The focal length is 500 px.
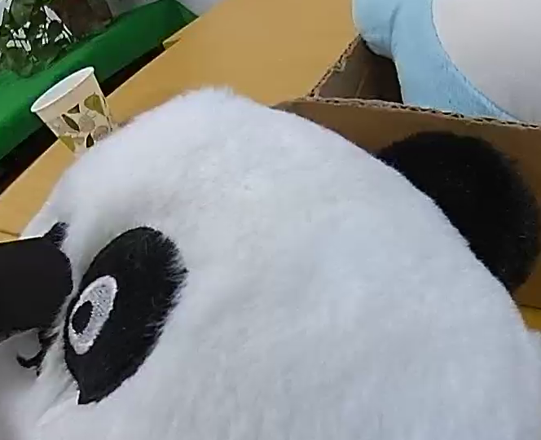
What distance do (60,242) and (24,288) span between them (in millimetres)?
13

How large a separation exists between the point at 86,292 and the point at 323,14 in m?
0.518

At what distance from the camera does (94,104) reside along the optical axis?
435mm

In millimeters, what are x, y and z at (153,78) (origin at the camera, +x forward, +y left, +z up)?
(582, 138, 175)

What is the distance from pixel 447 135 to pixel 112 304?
4.13 inches

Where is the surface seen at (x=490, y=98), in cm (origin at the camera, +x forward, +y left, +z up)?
(15.8, -7.5, 4.5)

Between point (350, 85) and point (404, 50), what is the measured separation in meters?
0.029

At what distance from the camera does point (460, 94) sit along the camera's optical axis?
0.166m

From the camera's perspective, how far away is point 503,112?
15.6cm

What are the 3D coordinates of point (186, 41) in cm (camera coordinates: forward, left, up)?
(66.3, 11.2, 25.1)

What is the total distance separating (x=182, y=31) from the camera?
737mm

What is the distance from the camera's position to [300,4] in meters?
0.610

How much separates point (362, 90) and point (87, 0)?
1060 millimetres

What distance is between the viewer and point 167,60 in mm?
621

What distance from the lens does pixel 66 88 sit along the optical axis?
433 mm

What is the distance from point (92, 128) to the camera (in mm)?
441

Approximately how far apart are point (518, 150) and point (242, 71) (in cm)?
37.3

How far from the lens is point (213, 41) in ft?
2.002
